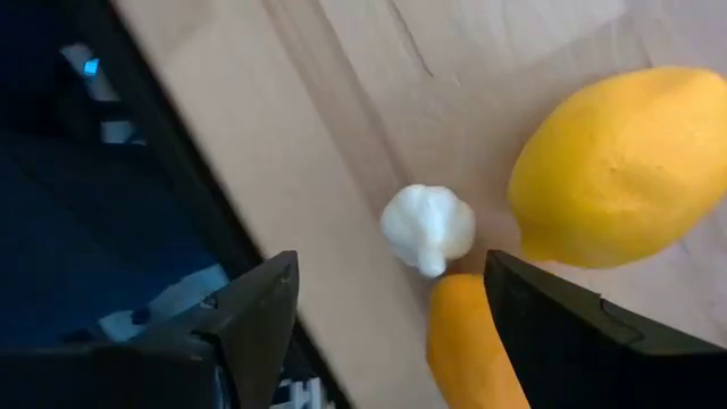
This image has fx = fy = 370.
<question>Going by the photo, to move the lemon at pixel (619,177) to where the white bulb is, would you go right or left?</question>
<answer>left</answer>
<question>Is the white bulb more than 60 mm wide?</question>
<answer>no</answer>
